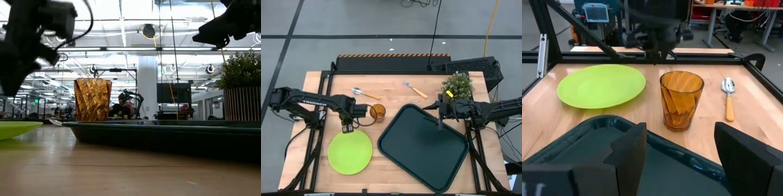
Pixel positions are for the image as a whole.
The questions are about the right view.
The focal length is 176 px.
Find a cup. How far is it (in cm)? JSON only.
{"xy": [682, 100], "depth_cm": 32.4}
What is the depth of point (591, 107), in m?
0.42
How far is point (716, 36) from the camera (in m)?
3.54
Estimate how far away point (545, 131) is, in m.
0.37
